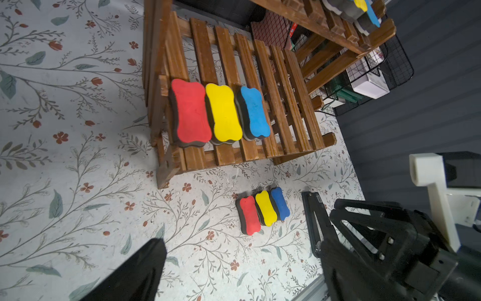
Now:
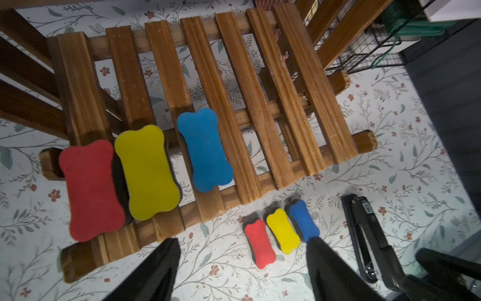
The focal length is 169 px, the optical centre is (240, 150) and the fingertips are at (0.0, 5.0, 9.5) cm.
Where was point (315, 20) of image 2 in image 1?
[307, 65]
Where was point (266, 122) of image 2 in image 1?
[281, 112]
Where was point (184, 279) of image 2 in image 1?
[184, 240]
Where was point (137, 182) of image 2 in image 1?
[219, 115]
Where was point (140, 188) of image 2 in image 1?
[221, 120]
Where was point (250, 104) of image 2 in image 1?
[272, 99]
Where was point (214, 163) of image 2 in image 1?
[260, 122]
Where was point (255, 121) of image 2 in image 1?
[275, 109]
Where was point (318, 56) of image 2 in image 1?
[306, 86]
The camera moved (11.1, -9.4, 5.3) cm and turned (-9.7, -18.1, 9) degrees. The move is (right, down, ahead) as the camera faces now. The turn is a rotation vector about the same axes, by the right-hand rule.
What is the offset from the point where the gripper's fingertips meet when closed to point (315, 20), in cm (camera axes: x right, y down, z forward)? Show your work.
Match in image 1: (307, 65)
Lens distortion: small
Without the rotation = (307, 65) rotated by (9.7, 18.1, -9) degrees = (372, -17)
Parallax in x = 372 - 315 = 57 px
Pixels from centre = 372 - 240 = 132 px
Depth = (focal length * move right - pixels from centre * move ahead) / parallax = (169 * 11.1 - 132 * 5.3) / 57 = (1875.9 - 699.6) / 57 = 1176.3 / 57 = 20.6 cm
Right of the camera: about 9.3 cm
Down from the camera: about -14.9 cm
From the fingertips = (right, down, depth) - fingertips = (9.3, -14.9, 20.6) - (0.0, 5.0, 9.5) = (9.3, -19.9, 11.1) cm
Would the fingertips close on that exact spot? no
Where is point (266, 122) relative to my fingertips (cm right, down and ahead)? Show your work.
Match in image 1: (281, 112)
Lens distortion: small
Without the rotation = (281, 112) rotated by (9.7, 18.1, -9) degrees = (339, 60)
Parallax in x = 339 - 266 = 73 px
Pixels from centre = 339 - 240 = 99 px
Depth = (focal length * move right - pixels from centre * move ahead) / parallax = (169 * 11.1 - 99 * 5.3) / 73 = (1875.9 - 524.7) / 73 = 1351.2 / 73 = 18.5 cm
Right of the camera: about 3.0 cm
Down from the camera: about -2.9 cm
From the fingertips = (right, down, depth) - fingertips = (3.0, -2.9, 18.5) - (0.0, 5.0, 9.5) = (3.0, -7.9, 9.0) cm
Would the fingertips close on that exact spot? no
